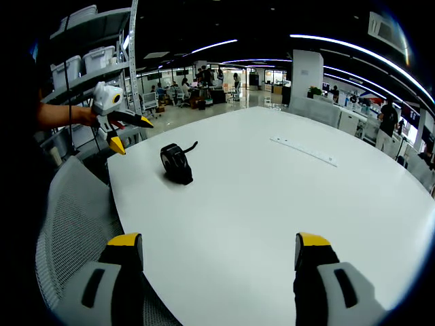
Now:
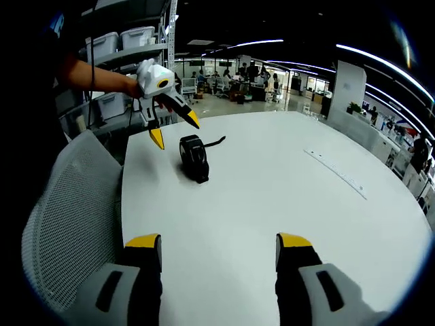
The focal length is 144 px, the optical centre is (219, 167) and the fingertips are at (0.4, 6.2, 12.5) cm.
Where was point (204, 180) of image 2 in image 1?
[189, 181]
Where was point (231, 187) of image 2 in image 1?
[214, 182]
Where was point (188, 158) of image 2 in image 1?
[172, 164]
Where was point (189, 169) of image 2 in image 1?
[174, 174]
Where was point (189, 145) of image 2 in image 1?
[171, 152]
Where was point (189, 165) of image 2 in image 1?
[173, 171]
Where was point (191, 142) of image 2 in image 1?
[171, 150]
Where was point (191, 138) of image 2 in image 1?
[170, 146]
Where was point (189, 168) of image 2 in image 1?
[174, 173]
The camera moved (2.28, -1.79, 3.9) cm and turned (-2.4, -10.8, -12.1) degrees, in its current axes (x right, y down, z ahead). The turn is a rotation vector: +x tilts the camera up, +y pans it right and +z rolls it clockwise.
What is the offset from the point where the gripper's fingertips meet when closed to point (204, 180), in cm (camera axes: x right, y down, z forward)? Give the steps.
Same point in image 1: (189, 181)
Lens distortion: small
Without the rotation = (189, 181) rotated by (2.4, 10.8, 12.1) degrees = (215, 171)
Shift in x = 215 - 204 = 11 px
Pixels from centre = 215 - 219 = -4 px
Depth = (focal length * move right - pixels from centre * move ahead) / shift = (144 * 2.28 - (-4) * 3.9) / 11 = (328.32 - (-15.6)) / 11 = 343.92 / 11 = 31.3 cm
Right of the camera = (x - centre x) * depth / focal length = (204 - 219) * 31.3 / 144 = -3.3 cm
Down from the camera = (y - centre y) * depth / focal length = (180 - 167) * 31.3 / 144 = 2.8 cm
From the fingertips = (right, down, depth) - fingertips = (-3.3, 2.8, 31.3) - (0.4, 6.2, 12.5) = (-3.7, -3.4, 18.8) cm
Between the fingers? no
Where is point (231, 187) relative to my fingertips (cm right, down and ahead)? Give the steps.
Same point in image 1: (214, 182)
Lens distortion: small
Without the rotation = (214, 182) rotated by (2.4, 10.8, 12.1) degrees = (239, 178)
Shift in y = 178 - 187 = -9 px, too small to triangulate
Depth ~ 30.7 cm
Right of the camera ~ 2.5 cm
Down from the camera ~ 4.1 cm
From the fingertips = (right, down, depth) - fingertips = (2.5, 4.1, 30.7) - (0.4, 6.2, 12.5) = (2.1, -2.1, 18.2) cm
Between the fingers? no
